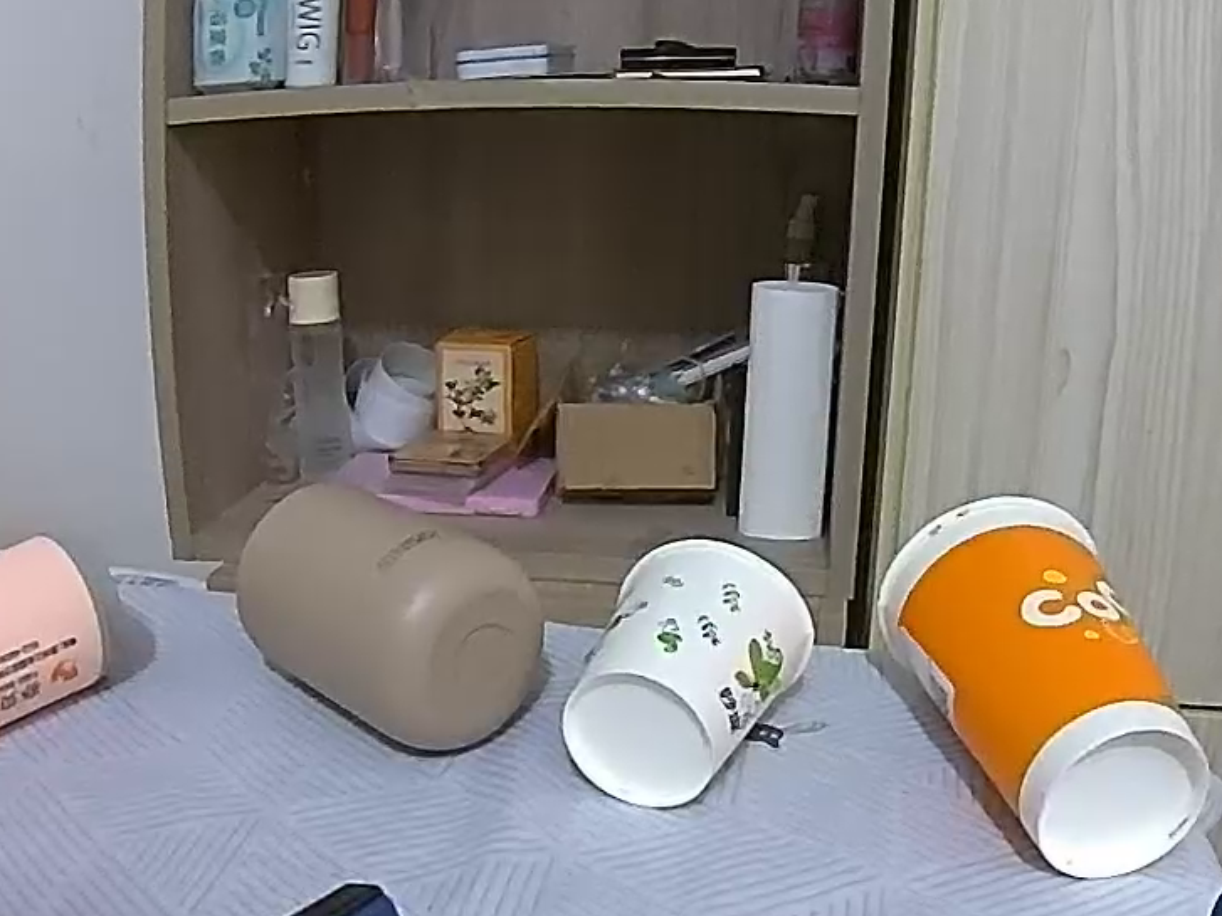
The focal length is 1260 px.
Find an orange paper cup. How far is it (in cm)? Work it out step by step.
Pixel: (997, 602)
Edge pixels: (967, 745), (1133, 625)
Apparent size = sqrt((1133 - 967)^2 + (745 - 625)^2) = 205 px
True size: about 6.8 cm
Distance = focal length * true size / apparent size = 1260 * 6.8 / 205 = 41.8 cm
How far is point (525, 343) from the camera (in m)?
0.986
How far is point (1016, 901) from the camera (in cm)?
37.1
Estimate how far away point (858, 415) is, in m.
0.794
